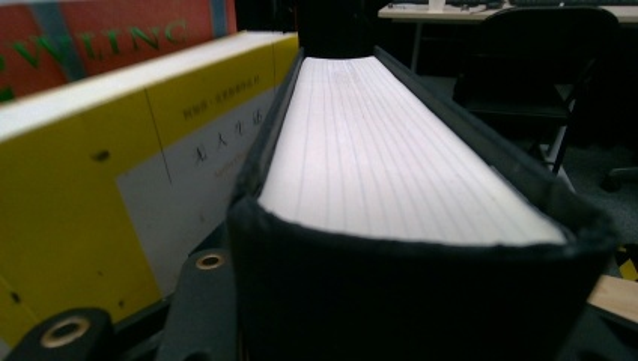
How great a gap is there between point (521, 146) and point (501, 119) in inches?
24.00

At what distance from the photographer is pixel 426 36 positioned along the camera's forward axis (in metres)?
1.605

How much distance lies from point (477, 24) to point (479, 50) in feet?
0.318

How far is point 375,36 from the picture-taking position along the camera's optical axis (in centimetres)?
154.0

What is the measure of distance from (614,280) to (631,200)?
5.012ft

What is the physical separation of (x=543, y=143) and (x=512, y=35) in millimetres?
833

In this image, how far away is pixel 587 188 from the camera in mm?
1477

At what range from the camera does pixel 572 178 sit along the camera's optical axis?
5.092 feet

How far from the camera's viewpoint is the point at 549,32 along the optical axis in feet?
3.647

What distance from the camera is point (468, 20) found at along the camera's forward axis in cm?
116.3

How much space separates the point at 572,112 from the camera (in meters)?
1.249

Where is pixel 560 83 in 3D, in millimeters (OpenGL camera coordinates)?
(1111, 445, -1488)

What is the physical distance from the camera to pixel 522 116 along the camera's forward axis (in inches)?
49.16

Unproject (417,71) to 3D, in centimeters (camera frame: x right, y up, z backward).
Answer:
(53.0, 58.3, -174.2)

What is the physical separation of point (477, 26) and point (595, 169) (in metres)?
1.067

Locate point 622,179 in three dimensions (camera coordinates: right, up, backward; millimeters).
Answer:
(1370, 4, -1465)

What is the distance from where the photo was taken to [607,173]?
1.480m
